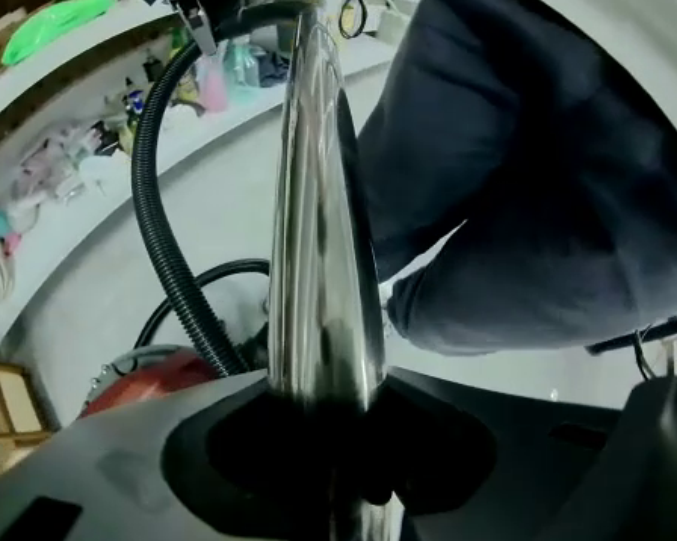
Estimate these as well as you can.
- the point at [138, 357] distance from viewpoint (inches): 10
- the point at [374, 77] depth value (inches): 48
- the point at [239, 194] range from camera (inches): 29
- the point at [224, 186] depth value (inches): 29
